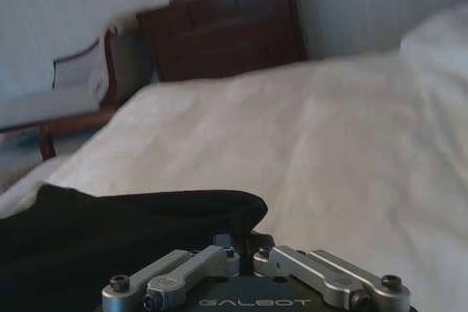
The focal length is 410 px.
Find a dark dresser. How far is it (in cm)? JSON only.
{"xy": [233, 28], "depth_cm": 287.2}
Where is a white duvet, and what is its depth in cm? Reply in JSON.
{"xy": [406, 161], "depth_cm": 67.0}
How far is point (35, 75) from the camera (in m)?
3.93
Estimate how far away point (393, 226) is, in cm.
54.2
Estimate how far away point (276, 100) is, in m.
1.13
